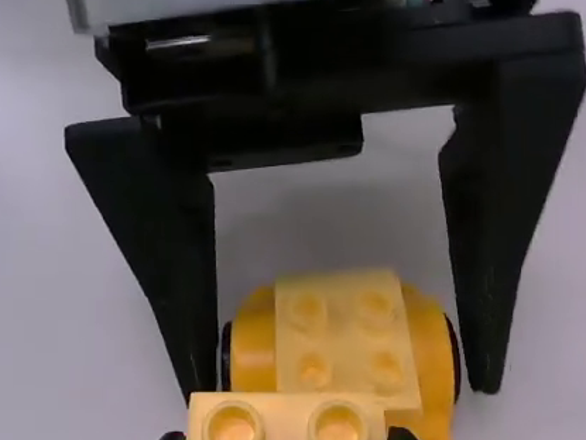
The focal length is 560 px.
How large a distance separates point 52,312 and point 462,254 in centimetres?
13.4

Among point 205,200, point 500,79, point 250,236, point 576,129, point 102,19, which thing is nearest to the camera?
point 102,19

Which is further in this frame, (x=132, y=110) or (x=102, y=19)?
(x=132, y=110)

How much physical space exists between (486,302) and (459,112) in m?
0.05

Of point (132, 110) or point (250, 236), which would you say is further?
point (250, 236)

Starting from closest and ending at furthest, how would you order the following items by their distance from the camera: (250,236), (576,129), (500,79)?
(500,79) < (250,236) < (576,129)

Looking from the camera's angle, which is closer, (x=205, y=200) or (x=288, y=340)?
(x=288, y=340)

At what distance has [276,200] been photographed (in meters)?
0.21

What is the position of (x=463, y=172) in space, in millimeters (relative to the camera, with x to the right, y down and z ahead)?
(45, -12, 149)

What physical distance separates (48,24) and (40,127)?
92 millimetres

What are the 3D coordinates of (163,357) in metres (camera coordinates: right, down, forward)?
(-0.041, 0.043, 0.171)

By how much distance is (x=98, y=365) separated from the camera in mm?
170

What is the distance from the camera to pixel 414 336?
130 millimetres

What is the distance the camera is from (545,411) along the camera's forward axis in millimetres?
156

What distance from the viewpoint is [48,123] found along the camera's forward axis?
25.3 centimetres

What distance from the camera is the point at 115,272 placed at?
19.5 centimetres

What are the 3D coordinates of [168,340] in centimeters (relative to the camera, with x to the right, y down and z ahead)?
(-3.1, 3.0, 13.5)

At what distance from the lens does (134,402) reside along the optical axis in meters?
0.16

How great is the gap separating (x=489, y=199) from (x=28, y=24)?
0.29 m

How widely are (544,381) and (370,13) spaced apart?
0.381ft

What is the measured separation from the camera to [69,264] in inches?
7.79

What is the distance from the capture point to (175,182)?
0.431 ft

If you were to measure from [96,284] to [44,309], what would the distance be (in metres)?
0.02
